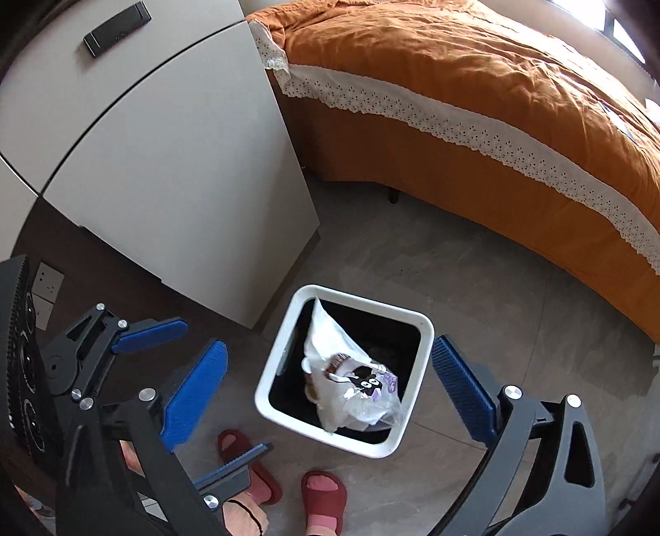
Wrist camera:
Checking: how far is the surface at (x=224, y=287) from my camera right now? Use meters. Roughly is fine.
approximately 0.44m
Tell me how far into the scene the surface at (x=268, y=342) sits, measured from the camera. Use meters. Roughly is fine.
approximately 0.65m
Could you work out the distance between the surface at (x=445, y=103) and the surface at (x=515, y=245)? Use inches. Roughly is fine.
approximately 21in
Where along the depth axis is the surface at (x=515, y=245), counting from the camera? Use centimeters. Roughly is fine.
approximately 63cm
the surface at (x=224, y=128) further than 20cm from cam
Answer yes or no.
yes
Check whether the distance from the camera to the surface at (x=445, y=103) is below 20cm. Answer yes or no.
no
